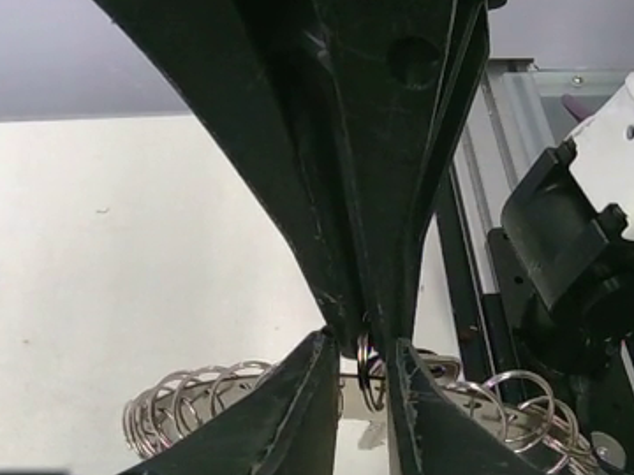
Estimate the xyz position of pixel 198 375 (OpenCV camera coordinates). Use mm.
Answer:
(-74, 87, 438)

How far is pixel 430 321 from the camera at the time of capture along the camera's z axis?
464 millimetres

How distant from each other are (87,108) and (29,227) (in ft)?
0.558

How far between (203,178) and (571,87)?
1.119 ft

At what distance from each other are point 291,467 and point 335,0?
0.197 ft

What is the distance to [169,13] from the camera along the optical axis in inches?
3.86

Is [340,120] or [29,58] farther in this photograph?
[29,58]

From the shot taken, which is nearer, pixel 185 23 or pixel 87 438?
pixel 185 23

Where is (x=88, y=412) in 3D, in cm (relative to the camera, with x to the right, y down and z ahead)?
(-13.8, 10.7, 43.0)

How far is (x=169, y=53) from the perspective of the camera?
0.345 ft

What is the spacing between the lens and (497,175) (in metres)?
0.550

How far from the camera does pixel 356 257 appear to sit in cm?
14.1

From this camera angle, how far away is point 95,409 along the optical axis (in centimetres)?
43.1

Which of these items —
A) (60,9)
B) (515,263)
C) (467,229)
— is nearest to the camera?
(515,263)

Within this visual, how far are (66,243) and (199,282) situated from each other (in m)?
0.106

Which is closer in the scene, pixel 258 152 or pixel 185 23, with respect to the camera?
pixel 185 23

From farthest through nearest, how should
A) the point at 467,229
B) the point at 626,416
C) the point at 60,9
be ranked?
the point at 60,9 > the point at 467,229 > the point at 626,416

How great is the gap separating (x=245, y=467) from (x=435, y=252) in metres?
0.434

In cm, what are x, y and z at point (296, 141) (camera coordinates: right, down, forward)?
(-0.3, -1.6, 12.0)

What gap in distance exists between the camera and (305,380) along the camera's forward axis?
11.2 cm

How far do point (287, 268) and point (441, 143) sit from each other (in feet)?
1.244

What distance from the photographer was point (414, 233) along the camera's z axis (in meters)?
0.130

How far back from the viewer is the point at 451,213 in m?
0.527
